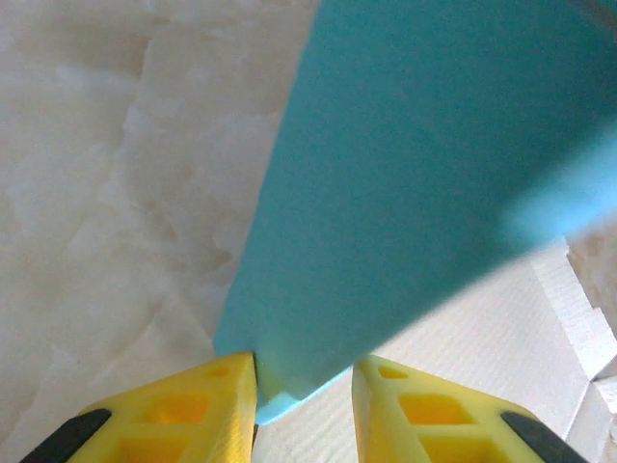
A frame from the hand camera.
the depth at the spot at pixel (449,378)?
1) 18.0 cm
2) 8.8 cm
1
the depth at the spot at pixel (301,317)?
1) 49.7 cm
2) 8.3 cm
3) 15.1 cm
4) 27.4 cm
2
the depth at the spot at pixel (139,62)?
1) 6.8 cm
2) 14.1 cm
2
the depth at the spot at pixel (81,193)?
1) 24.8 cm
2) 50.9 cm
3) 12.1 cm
3
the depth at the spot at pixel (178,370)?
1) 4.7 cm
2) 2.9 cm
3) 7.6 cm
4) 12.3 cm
4
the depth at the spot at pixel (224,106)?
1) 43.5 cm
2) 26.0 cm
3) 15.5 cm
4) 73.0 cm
3
